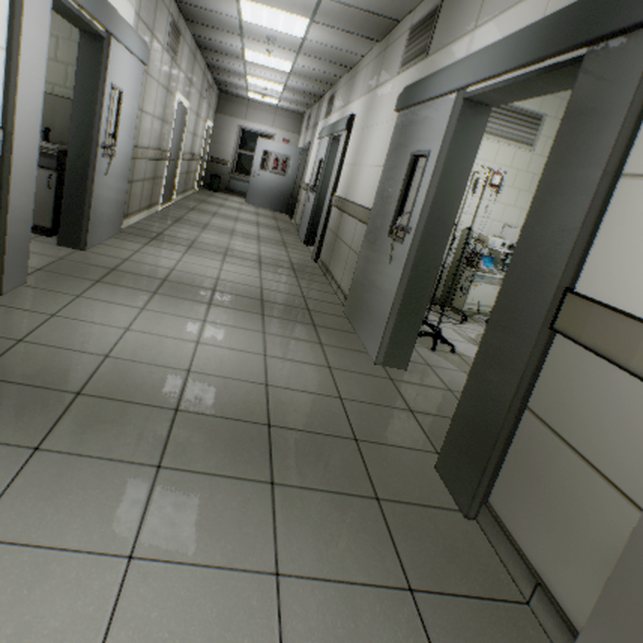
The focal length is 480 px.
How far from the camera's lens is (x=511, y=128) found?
6537 millimetres

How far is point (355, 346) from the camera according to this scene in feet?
14.2

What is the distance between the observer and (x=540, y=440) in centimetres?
203

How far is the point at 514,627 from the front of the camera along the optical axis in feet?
5.79

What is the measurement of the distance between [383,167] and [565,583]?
4004 mm

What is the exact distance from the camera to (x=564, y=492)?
72.8 inches

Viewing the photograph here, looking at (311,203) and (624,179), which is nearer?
(624,179)

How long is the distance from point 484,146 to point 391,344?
4.02m

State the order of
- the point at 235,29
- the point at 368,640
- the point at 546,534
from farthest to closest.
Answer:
the point at 235,29 > the point at 546,534 > the point at 368,640

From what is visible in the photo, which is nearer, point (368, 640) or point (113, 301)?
point (368, 640)

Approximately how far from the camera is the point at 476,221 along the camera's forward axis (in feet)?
22.6

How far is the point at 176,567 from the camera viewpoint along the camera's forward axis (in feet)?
5.27

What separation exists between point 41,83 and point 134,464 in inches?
112

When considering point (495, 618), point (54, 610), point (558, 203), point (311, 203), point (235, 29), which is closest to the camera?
point (54, 610)

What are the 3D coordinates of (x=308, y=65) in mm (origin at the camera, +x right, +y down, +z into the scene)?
(-260, -4889, 9043)

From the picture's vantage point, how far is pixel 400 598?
175 cm

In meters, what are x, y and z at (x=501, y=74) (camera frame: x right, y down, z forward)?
(1.01, -1.40, 2.73)

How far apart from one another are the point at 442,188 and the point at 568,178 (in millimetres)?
1622

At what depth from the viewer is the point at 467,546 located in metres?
2.12

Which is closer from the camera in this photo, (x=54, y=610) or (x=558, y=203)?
(x=54, y=610)

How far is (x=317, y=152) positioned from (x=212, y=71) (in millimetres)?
4535

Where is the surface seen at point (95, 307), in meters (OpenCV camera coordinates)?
(-1.74, -0.11, 3.61)

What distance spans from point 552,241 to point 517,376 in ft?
1.95
